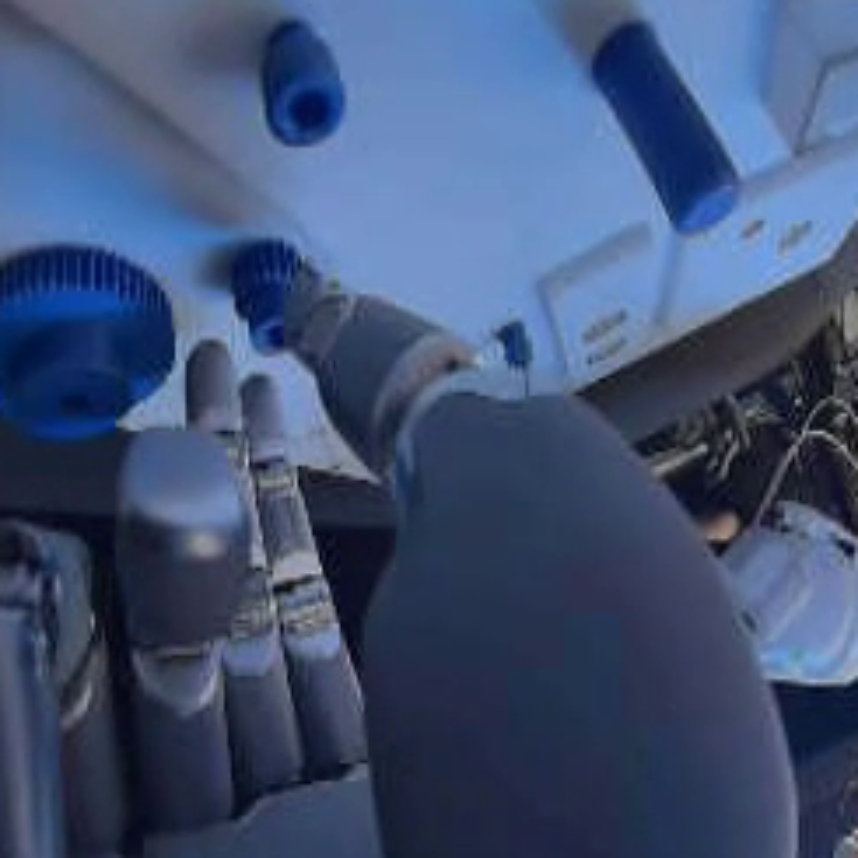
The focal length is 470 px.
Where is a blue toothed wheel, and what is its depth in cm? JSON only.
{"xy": [68, 337], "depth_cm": 10.3}
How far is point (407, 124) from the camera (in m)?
0.100
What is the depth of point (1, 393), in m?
0.109
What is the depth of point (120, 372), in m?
0.116
